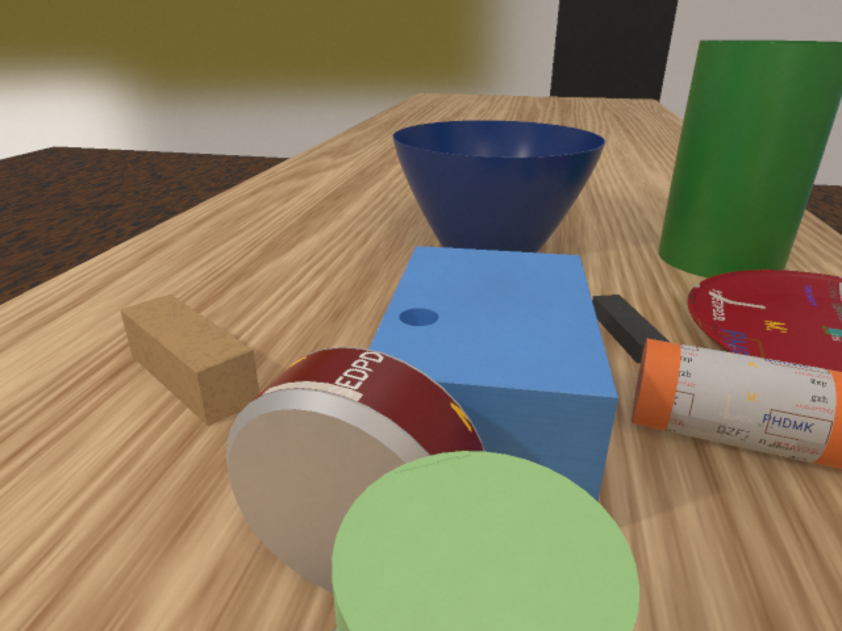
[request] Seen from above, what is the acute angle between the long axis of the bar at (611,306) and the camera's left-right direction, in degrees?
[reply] 82
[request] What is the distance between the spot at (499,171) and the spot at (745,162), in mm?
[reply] 176
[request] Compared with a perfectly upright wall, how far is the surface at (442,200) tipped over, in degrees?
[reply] 24
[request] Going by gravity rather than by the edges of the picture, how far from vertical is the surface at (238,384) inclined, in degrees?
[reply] 0
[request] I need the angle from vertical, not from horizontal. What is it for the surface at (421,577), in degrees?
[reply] 90
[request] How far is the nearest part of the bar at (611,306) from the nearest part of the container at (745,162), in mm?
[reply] 105
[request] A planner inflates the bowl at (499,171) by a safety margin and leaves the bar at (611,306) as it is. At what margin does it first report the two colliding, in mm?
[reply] 90
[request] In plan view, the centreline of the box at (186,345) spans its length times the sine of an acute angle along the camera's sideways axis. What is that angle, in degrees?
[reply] 46
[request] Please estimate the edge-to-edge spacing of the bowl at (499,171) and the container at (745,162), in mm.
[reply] 58
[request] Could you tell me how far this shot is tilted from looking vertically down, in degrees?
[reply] 63
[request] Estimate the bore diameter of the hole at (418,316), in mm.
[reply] 17
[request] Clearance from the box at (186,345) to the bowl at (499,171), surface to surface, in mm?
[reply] 206
